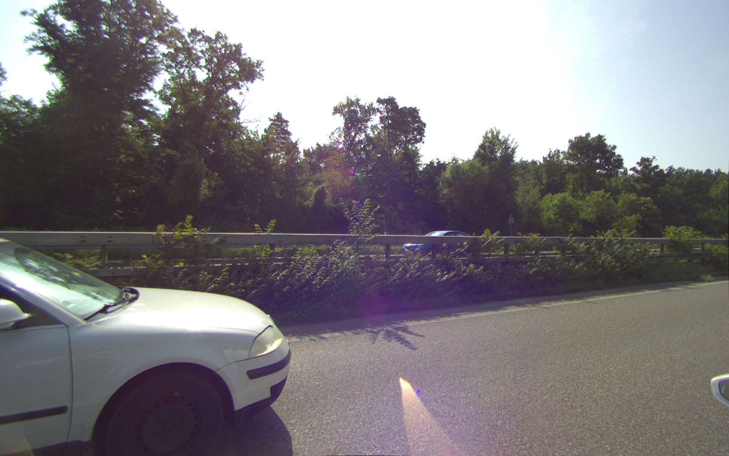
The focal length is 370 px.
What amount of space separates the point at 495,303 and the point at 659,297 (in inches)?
166

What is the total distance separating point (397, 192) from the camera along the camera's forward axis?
47.5 meters

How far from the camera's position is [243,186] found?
3338cm

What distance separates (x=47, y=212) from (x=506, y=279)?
32906mm

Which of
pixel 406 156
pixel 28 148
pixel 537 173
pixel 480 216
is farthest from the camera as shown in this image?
pixel 537 173

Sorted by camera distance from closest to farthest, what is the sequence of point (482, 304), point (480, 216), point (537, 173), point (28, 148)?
point (482, 304) → point (28, 148) → point (480, 216) → point (537, 173)

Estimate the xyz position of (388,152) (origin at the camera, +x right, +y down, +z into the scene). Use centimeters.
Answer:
(272, -950, 4712)

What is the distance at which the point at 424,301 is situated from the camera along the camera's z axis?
293 inches

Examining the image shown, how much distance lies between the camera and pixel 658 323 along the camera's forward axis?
20.5 ft

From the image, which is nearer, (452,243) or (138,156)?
(452,243)

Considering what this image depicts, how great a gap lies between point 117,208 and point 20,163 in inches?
268

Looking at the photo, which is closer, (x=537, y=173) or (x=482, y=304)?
(x=482, y=304)

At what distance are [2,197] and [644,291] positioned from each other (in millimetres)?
37783

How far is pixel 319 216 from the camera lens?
35045mm

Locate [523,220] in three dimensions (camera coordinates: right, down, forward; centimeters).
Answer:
(2181, -139, 5233)

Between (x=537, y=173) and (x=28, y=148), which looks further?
(x=537, y=173)

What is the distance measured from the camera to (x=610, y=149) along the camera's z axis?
2677 inches

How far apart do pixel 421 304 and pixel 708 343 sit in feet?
14.0

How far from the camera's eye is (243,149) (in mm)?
36310

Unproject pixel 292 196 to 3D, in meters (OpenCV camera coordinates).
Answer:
(-7.69, -3.43, 38.61)

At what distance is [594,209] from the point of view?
188 ft

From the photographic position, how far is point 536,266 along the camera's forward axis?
31.5 feet

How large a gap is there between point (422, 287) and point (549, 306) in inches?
101
